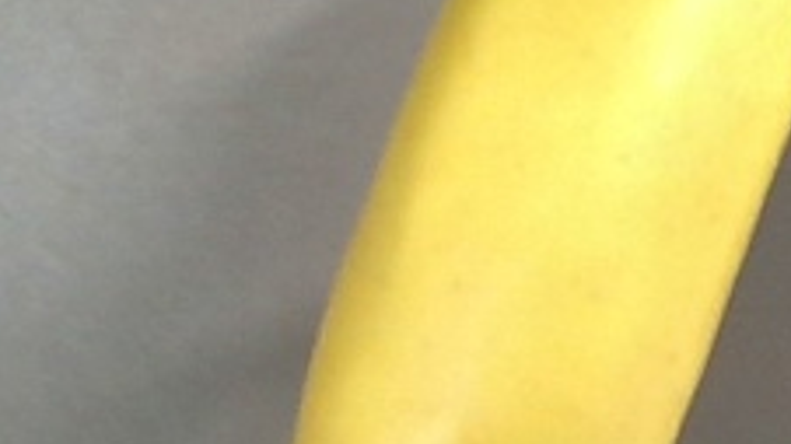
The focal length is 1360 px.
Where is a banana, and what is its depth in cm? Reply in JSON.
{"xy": [603, 103], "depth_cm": 11.5}
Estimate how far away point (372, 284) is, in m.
0.125
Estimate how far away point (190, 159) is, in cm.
22.9
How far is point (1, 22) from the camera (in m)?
0.223
